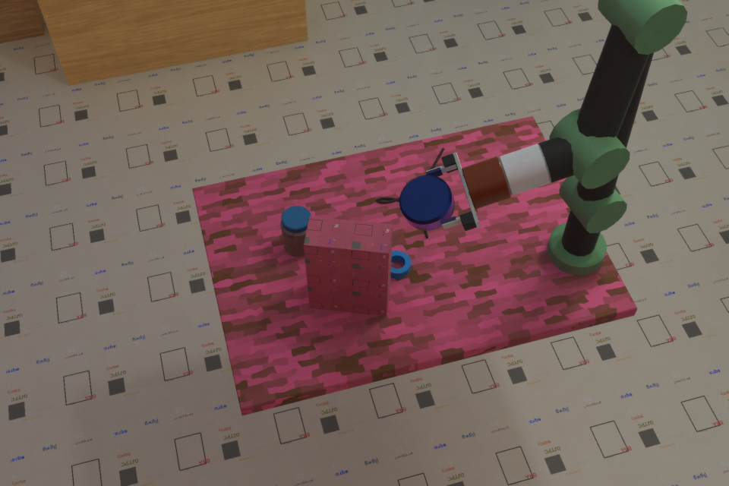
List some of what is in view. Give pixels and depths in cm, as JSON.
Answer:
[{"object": "jar", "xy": [295, 229], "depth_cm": 169.1}, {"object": "box", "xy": [348, 265], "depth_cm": 156.4}]

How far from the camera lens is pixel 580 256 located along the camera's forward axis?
1.725m

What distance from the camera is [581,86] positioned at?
3.153 m

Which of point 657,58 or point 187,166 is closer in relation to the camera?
point 187,166

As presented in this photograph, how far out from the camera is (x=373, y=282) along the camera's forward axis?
5.239 ft

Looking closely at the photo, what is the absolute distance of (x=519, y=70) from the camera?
3.204 metres

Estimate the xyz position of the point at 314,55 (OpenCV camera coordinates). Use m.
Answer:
(-0.185, -0.689, 3.253)

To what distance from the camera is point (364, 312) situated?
66.34 inches

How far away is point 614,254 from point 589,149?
4.838 ft

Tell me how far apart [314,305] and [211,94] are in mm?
1644

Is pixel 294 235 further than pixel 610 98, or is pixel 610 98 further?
pixel 294 235

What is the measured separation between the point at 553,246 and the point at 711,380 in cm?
101.4

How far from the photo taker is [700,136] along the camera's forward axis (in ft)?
9.882

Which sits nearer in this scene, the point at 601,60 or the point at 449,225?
the point at 601,60

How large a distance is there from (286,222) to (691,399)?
53.71 inches

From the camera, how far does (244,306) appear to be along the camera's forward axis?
66.93 inches

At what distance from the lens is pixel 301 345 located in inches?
64.96

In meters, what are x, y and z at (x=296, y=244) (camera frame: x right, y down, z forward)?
(-0.132, 0.002, 1.725)
